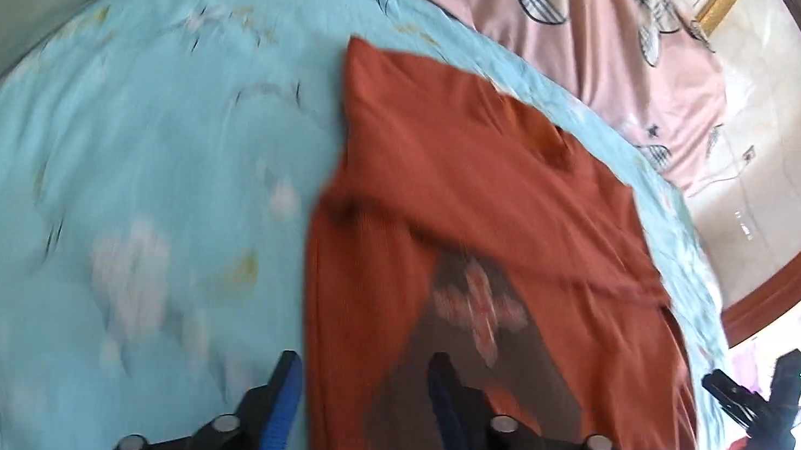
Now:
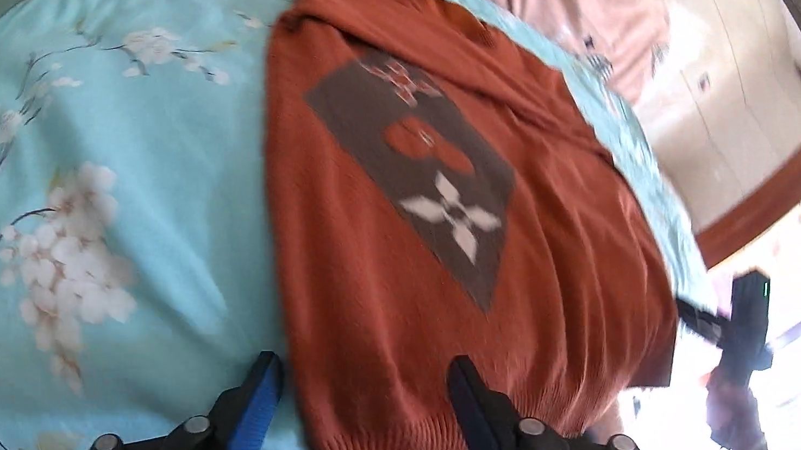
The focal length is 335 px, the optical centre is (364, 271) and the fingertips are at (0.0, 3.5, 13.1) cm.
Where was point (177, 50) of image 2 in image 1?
[169, 302]
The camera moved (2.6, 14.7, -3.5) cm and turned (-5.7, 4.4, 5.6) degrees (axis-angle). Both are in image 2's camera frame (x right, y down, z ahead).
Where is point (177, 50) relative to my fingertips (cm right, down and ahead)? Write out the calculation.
Same point in image 1: (169, 302)
Lens distortion: too large to triangulate
Estimated depth ≈ 14.8 cm
Right of the camera ≈ -11.4 cm
Down from the camera ≈ -13.6 cm
Offset = (right, down, depth) - fingertips = (-11.4, -13.6, 14.8) - (0.0, 3.5, 13.1) = (-11.4, -17.1, 1.7) cm
Between the fingers? no
